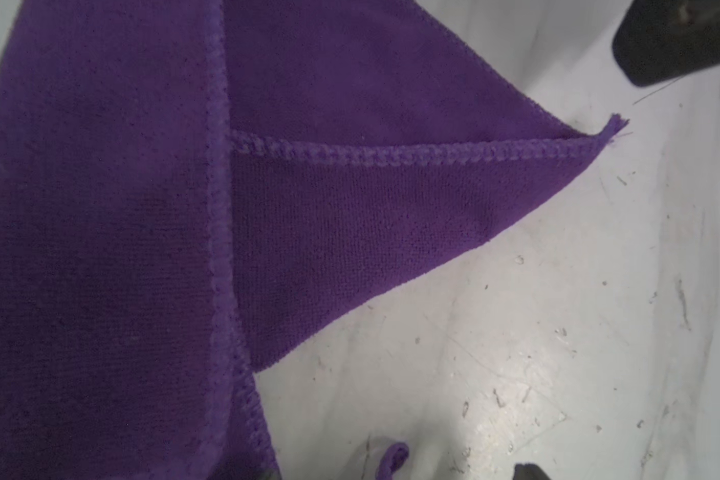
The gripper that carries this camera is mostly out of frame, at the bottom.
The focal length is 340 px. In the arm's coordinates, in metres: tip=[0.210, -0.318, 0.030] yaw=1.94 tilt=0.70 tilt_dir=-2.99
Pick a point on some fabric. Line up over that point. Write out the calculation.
Fabric: pixel (51, 263)
Where the gripper would land: (373, 467)
Error right in the image ≈ -0.085 m
Error up in the image ≈ 0.053 m
Image right, in the arm's axes = (cos(yaw), sin(yaw)) = (cos(1.94), sin(1.94)) = (-0.361, 0.933)
Image up, in the arm's axes = (-sin(yaw), cos(yaw)) = (-0.933, -0.361)
Move = error right × image right + error up × image up = -0.085 × (-0.361, 0.933) + 0.053 × (-0.933, -0.361) = (-0.019, -0.098) m
Goal = tip + move = (0.210, -0.318) + (-0.019, -0.098) = (0.191, -0.416) m
Length of the move = √((-0.019)² + (-0.098)²) = 0.100 m
Lined up to begin with (within 0.02 m)? 0.100 ≥ 0.02, so no
